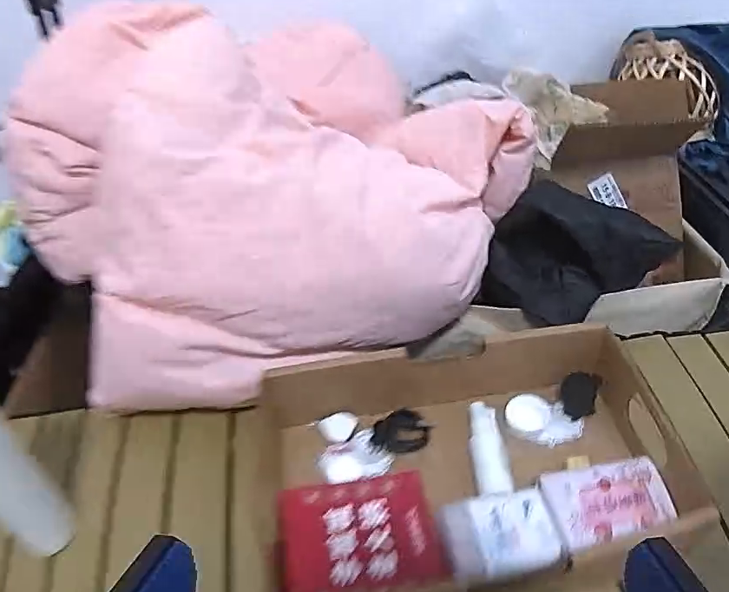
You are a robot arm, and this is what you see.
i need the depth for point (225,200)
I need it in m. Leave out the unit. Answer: 0.410
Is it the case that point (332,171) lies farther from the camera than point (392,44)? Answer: no
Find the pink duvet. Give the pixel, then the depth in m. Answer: (256,211), 0.414 meters
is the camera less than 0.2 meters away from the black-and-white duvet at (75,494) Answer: black-and-white duvet not visible
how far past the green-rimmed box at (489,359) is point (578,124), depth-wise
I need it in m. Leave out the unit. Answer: not in view
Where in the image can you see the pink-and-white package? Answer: (607,502)
